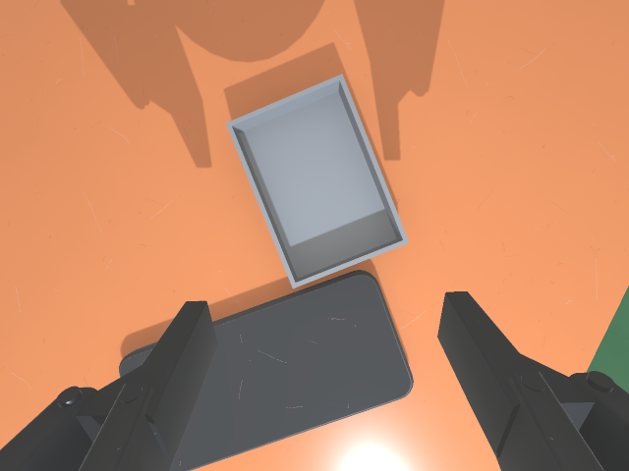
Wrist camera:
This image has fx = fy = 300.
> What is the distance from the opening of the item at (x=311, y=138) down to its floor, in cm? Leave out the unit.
1.3
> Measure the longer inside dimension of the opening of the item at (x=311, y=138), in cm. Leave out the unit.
8.4
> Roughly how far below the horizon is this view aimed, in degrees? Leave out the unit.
87
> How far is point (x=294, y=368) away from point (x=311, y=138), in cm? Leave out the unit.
12.2
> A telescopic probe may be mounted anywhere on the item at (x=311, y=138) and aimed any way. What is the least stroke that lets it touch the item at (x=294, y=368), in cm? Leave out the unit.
0.4
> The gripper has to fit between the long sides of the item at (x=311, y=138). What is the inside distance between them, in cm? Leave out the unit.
5.7
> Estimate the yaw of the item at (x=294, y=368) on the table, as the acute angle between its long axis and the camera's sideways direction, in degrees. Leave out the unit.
20
